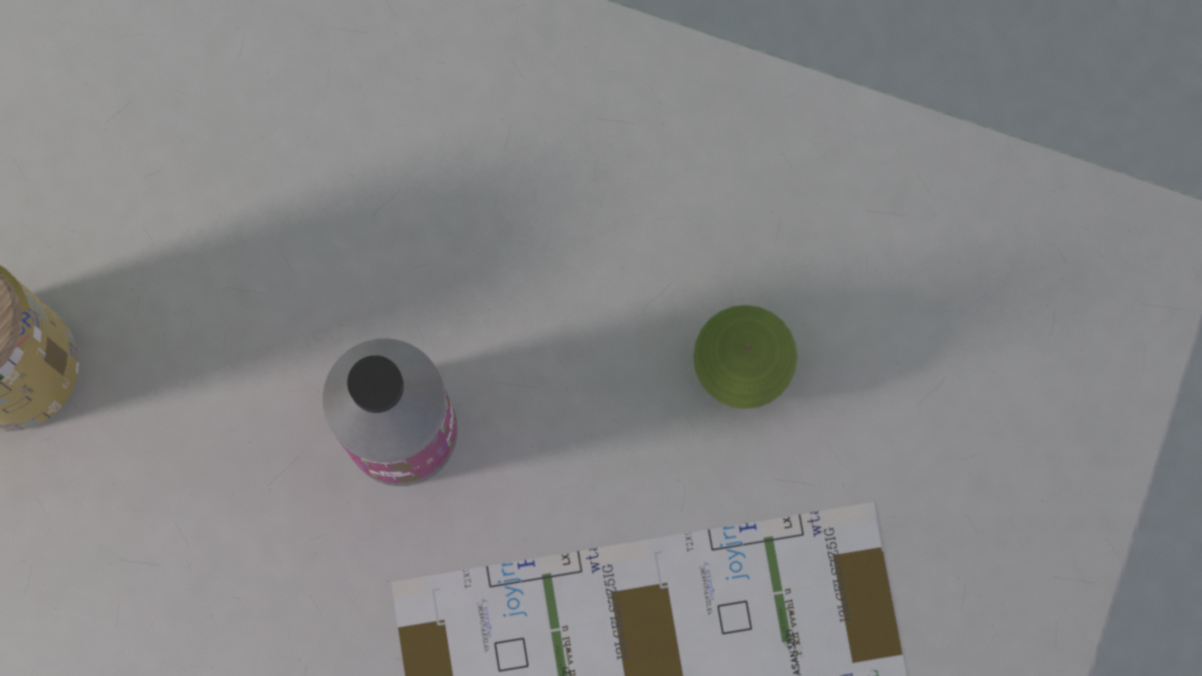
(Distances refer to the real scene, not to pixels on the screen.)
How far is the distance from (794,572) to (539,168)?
0.974 ft

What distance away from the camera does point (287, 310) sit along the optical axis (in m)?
1.51

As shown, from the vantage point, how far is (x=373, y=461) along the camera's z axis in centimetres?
139.3

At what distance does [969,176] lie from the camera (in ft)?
5.01

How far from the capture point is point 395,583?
1.48 m

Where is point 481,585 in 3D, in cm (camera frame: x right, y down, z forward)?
(-7.2, 15.0, 148.0)

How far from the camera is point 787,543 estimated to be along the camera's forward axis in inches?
58.40

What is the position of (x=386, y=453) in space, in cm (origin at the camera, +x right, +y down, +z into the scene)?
(-12.0, 6.5, 137.4)

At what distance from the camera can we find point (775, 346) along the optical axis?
1.45 meters

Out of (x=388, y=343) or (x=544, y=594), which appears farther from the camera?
(x=544, y=594)

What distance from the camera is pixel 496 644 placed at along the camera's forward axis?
1473mm

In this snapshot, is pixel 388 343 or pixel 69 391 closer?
pixel 388 343

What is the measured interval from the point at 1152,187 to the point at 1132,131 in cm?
66.8

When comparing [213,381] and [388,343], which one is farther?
[213,381]

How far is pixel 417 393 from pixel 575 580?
0.612ft

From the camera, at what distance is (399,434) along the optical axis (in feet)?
4.48

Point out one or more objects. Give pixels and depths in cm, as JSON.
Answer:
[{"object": "bottle", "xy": [391, 411], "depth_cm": 135.1}]

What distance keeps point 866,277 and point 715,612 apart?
228 millimetres
